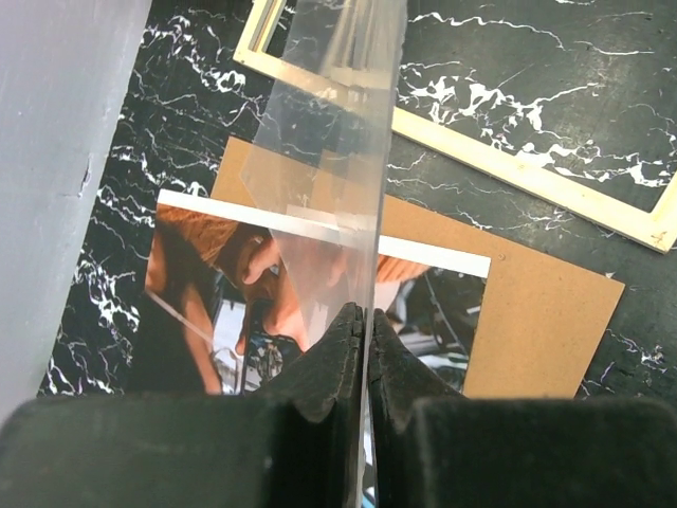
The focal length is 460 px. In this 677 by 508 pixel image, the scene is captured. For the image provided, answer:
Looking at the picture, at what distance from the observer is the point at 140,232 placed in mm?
584

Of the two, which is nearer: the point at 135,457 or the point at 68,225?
the point at 135,457

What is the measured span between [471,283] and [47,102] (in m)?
0.549

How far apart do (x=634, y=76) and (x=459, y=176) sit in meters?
0.141

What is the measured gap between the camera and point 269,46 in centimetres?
48.4

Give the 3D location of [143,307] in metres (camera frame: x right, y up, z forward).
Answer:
(-0.234, -0.065, 0.567)

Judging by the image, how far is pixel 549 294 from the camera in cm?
32.6

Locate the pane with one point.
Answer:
(334,158)

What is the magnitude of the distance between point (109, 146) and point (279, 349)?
0.383 m

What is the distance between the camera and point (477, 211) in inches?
14.29

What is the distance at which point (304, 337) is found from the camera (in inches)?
17.35

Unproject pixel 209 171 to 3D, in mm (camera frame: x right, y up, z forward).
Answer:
(-143, 92, 525)

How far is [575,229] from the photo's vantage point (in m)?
0.323

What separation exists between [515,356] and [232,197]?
0.325 m

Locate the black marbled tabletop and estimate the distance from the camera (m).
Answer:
[566,84], 0.332 m

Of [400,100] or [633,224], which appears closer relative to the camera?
[633,224]

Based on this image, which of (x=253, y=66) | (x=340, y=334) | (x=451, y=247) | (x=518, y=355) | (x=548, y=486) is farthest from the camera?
(x=253, y=66)

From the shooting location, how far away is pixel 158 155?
57.4 centimetres

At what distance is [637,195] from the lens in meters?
0.303
